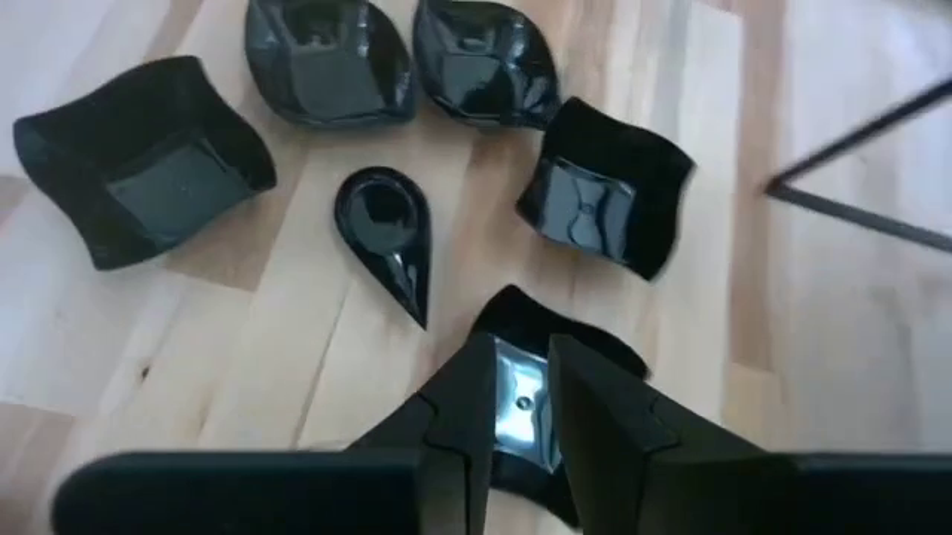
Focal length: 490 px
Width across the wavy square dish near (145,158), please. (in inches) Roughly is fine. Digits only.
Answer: 3
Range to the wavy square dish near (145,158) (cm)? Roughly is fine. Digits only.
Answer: 23
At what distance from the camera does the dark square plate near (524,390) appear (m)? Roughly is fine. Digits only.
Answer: 0.25
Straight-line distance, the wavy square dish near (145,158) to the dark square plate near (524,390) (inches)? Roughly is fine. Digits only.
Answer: 9
